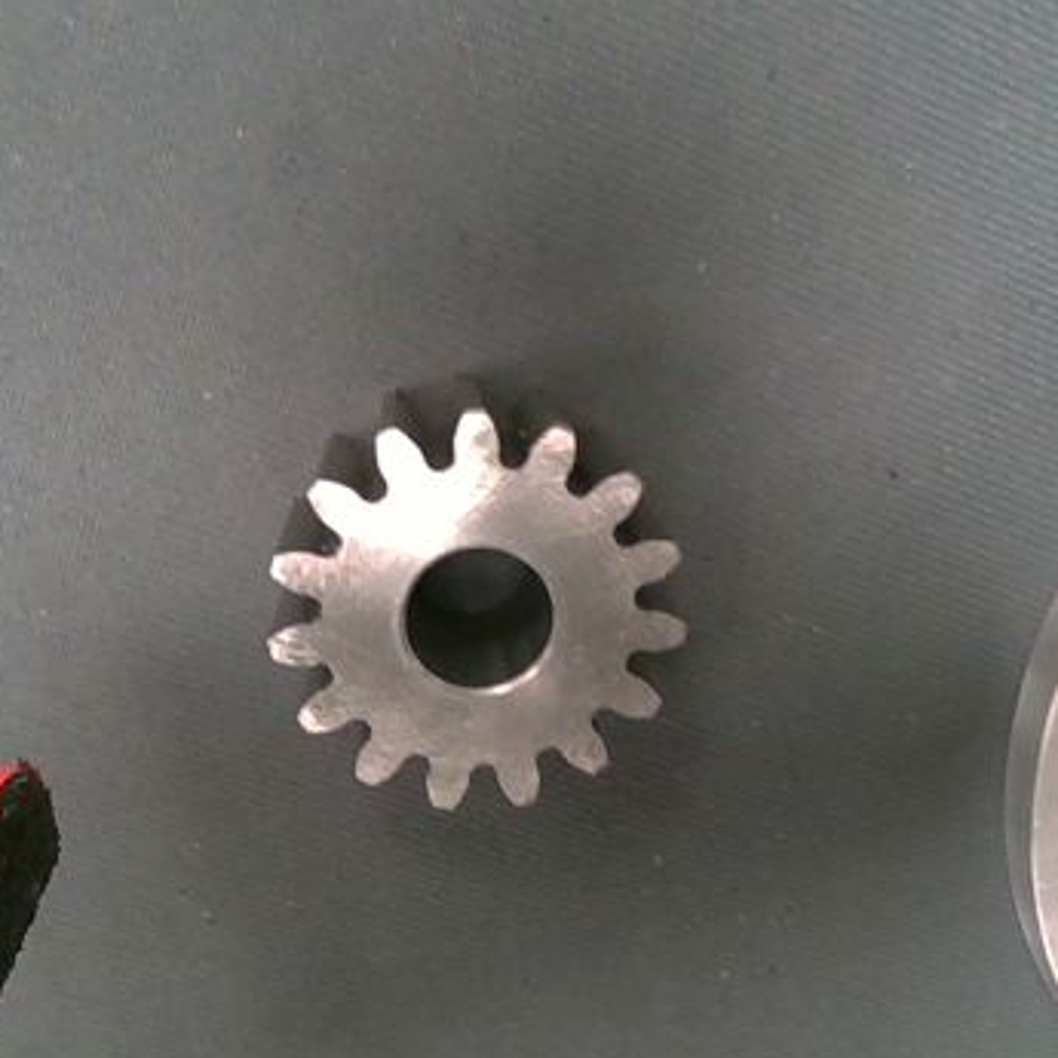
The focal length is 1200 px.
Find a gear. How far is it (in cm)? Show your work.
Location: (556, 636)
Opposite edges: (468, 412), (483, 764)
Size in the image = √((483 - 468)² + (764 - 412)²) = 352 px
True size ≈ 3.4 cm
Depth = focal length × true size / size in the image = 1200 × 3.4 / 352 = 11.6 cm
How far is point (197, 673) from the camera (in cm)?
13.9
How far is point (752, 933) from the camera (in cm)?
15.7
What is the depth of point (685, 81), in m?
0.13
